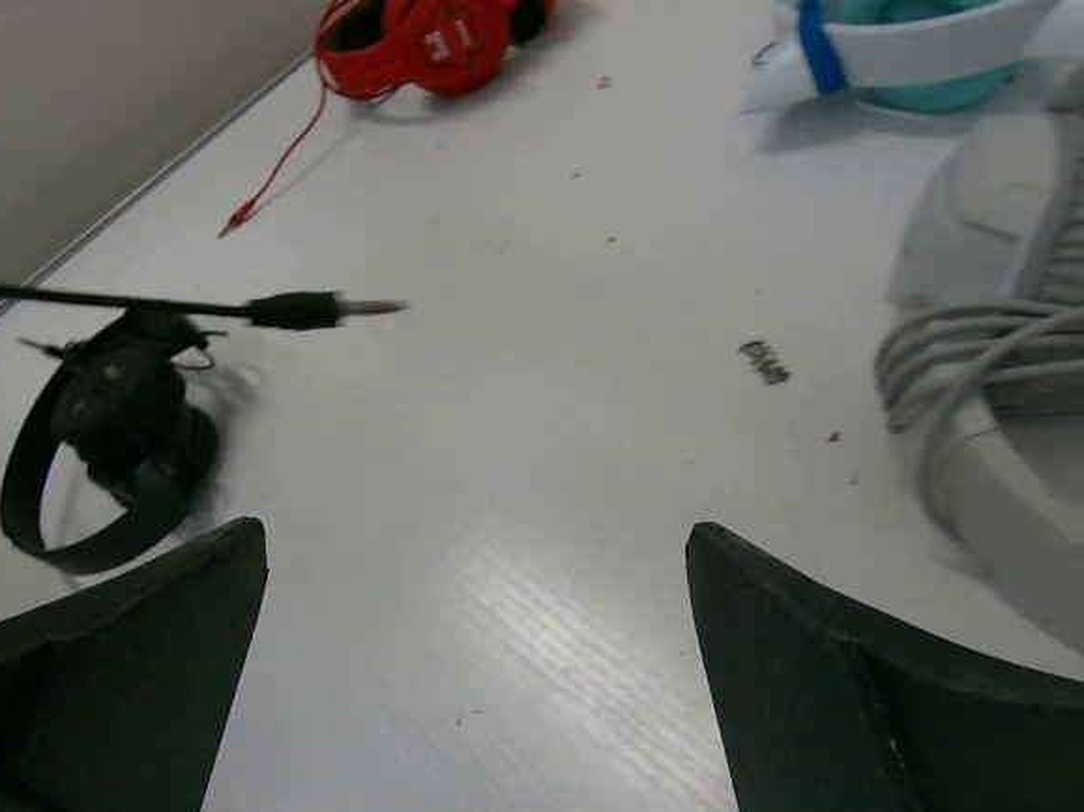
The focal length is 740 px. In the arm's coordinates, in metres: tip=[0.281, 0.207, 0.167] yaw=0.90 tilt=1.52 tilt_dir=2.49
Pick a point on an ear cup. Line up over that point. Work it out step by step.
Ear cup: at (953, 94)
Where the gripper would land: (627, 735)
Offset right in the picture ~ 0.194 m
Offset up in the picture ~ 0.273 m
Picture right, in the arm's axes = (cos(yaw), sin(yaw)) = (cos(0.90), sin(0.90)) = (0.622, 0.783)
Picture up, in the arm's axes = (-sin(yaw), cos(yaw)) = (-0.783, 0.622)
Move = offset right * picture right + offset up * picture up = 0.194 * (0.622, 0.783) + 0.273 * (-0.783, 0.622) = (-0.093, 0.322) m
New position = tip + move = (0.281, 0.207) + (-0.093, 0.322) = (0.188, 0.529) m
Length of the move = sqrt((-0.093)**2 + 0.322**2) = 0.335 m
Lined up already (within 0.02 m)? 0.335 >= 0.02, so no
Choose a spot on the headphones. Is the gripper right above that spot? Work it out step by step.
Headphones: at (444, 47)
Where the gripper would land: (627, 735)
Offset right in the picture ~ -0.067 m
Offset up in the picture ~ 0.435 m
Picture right, in the arm's axes = (cos(yaw), sin(yaw)) = (cos(0.90), sin(0.90)) = (0.622, 0.783)
Picture up, in the arm's axes = (-sin(yaw), cos(yaw)) = (-0.783, 0.622)
Move = offset right * picture right + offset up * picture up = -0.067 * (0.622, 0.783) + 0.435 * (-0.783, 0.622) = (-0.382, 0.218) m
New position = tip + move = (0.281, 0.207) + (-0.382, 0.218) = (-0.101, 0.425) m
Length of the move = sqrt((-0.382)**2 + 0.218**2) = 0.440 m
Lined up (within 0.02 m)? 0.440 >= 0.02, so no
